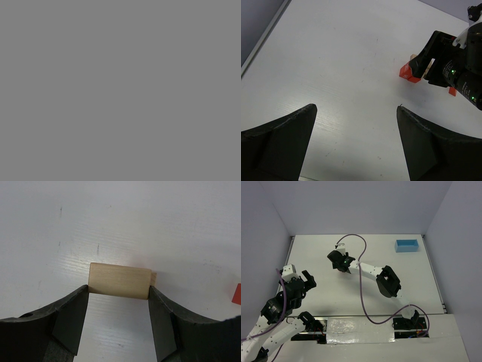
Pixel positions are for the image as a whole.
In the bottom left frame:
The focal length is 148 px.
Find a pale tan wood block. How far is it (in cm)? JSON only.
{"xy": [119, 280], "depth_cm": 13.9}
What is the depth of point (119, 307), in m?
0.226
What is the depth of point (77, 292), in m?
0.118
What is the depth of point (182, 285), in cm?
22.0
